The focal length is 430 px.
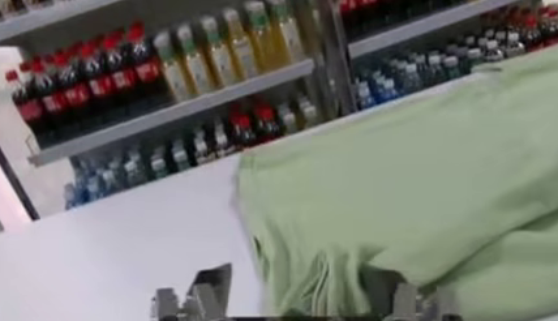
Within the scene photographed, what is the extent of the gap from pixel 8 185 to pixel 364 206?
6.916 feet

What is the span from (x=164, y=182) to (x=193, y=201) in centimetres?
8.5

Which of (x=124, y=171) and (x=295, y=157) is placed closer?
(x=295, y=157)

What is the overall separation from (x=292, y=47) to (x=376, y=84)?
0.329m

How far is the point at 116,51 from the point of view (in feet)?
4.039

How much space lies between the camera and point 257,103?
149.4 centimetres

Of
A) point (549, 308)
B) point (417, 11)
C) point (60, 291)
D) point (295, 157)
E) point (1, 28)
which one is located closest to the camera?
point (549, 308)

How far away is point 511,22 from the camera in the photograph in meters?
1.483

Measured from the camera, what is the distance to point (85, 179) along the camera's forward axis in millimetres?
1430

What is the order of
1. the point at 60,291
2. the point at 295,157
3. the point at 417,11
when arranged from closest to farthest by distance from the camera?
the point at 60,291 < the point at 295,157 < the point at 417,11

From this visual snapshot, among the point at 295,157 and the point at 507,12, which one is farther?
the point at 507,12

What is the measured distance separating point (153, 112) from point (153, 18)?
1.338 feet

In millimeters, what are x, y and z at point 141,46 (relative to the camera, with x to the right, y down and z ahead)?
(-399, -329, 1240)

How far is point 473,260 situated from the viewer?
0.279m

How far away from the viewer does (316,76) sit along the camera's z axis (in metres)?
1.343

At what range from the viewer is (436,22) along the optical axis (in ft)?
4.325

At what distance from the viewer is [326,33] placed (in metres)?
1.193

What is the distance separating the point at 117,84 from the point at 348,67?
2.210 feet

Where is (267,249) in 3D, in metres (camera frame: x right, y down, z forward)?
(-0.008, 0.067, 0.319)

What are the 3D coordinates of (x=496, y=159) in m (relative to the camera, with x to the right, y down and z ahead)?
(0.176, 0.000, 0.349)

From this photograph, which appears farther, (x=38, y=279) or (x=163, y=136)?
(x=163, y=136)

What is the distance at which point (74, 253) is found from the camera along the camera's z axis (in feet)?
1.357

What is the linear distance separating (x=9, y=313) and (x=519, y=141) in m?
0.454
